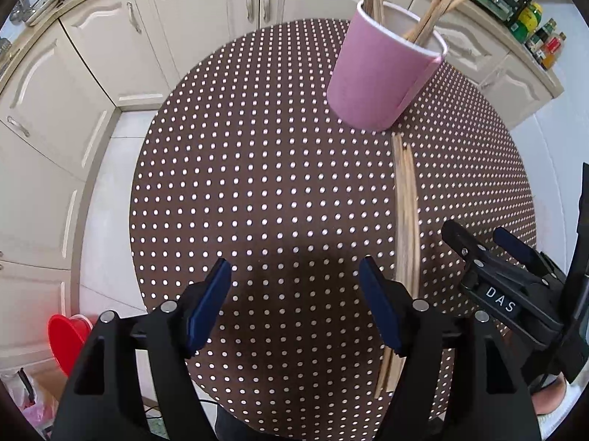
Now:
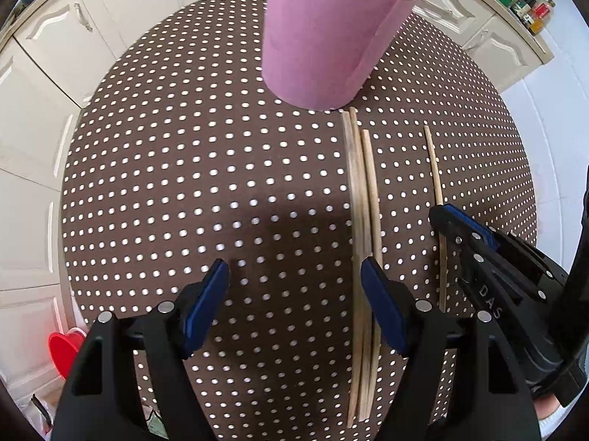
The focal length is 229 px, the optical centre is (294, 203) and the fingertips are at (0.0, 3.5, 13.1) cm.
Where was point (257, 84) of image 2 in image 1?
[323, 106]
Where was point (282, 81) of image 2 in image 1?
[347, 107]
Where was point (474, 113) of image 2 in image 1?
[486, 148]
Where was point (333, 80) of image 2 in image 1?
[383, 111]
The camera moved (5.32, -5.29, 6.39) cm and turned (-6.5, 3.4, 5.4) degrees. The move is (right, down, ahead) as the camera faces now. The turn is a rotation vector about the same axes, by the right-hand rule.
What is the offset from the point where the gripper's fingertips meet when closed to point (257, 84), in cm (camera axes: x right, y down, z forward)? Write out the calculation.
Match in image 1: (323, 106)
Lens distortion: too large to triangulate
Depth by eye ≈ 15.5 cm
Right of the camera ≈ -2.8 cm
Down from the camera ≈ -9.0 cm
From the fingertips = (right, down, depth) − fingertips = (-2.8, -9.0, 15.5) − (0.0, 3.5, 13.1) = (-2.8, -12.5, 2.4) cm
Between the fingers? no
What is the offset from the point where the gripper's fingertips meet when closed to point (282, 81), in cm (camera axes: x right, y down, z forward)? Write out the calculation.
Match in image 1: (347, 107)
Lens distortion: too large to triangulate
Depth by eye ≈ 13.2 cm
Right of the camera ≈ -0.8 cm
Down from the camera ≈ -7.8 cm
From the fingertips = (right, down, depth) − fingertips = (-0.8, -7.8, 13.2) − (0.0, 3.5, 13.1) = (-0.8, -11.3, 0.1) cm
Between the fingers? no
